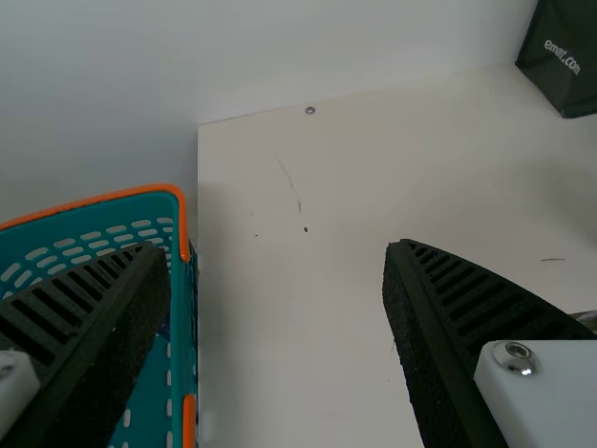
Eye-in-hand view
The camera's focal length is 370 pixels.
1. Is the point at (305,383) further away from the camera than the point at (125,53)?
Nope.
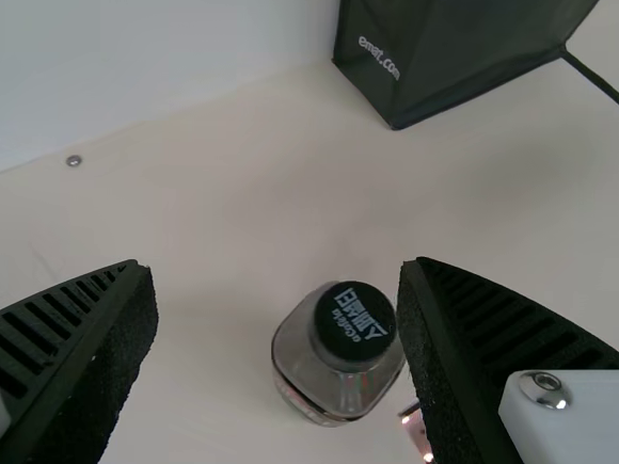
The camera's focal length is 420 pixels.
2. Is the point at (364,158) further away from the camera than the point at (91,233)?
Yep.
